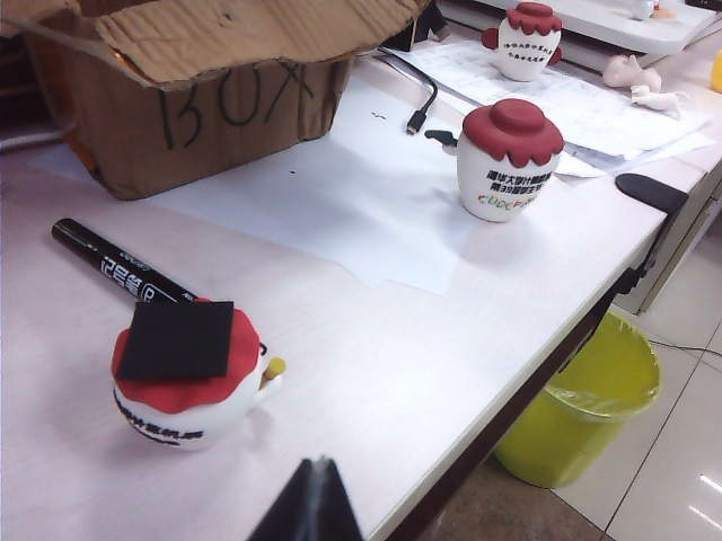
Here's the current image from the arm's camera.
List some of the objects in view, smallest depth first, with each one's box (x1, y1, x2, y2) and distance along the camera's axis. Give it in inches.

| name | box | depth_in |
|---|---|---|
| red and white figurine | [112, 309, 285, 451] | 6.8 |
| black marker pen | [51, 219, 197, 302] | 10.0 |
| cardboard box | [10, 0, 424, 199] | 11.6 |
| red and white figurine | [457, 98, 564, 222] | 12.0 |
| white paper sheet | [32, 78, 482, 294] | 14.3 |
| black USB cable | [379, 47, 438, 135] | 17.8 |
| white paper sheet | [398, 41, 710, 159] | 20.4 |
| red and white figurine | [482, 2, 562, 81] | 21.0 |
| small pink figurine | [631, 85, 689, 119] | 21.5 |
| small pink figurine | [602, 55, 662, 92] | 22.3 |
| yellow-green trash can | [495, 312, 661, 488] | 31.2 |

